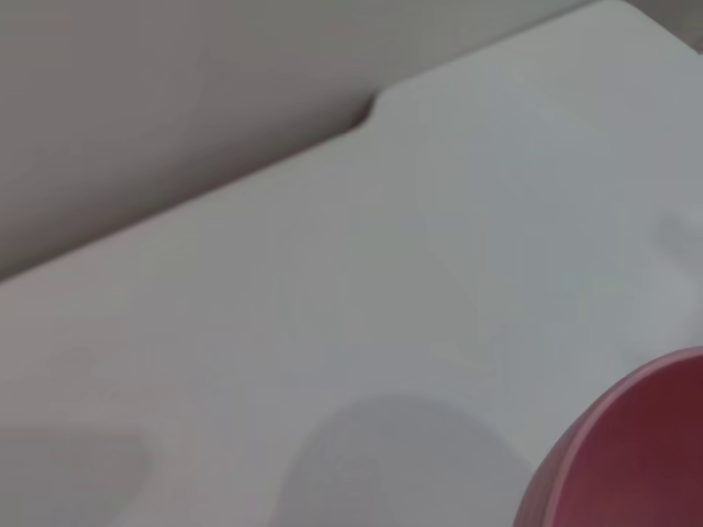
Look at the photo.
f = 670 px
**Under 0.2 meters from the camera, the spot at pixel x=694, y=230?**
no

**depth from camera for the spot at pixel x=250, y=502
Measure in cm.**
It's 29.9 centimeters away.

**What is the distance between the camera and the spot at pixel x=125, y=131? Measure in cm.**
The depth is 35.6 centimeters.

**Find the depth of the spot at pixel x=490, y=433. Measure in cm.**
It's about 35.2 centimeters away.

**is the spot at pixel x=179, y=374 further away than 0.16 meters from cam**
yes

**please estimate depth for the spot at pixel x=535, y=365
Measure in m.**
Approximately 0.388 meters.

